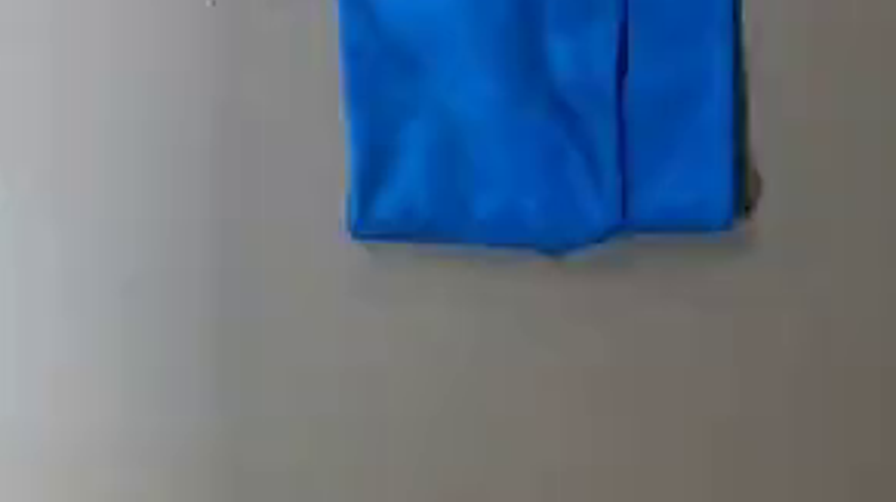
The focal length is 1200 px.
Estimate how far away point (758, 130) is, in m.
0.519
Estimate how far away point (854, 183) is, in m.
0.521
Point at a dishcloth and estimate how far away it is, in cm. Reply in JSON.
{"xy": [543, 69], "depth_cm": 50.8}
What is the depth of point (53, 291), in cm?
54.7
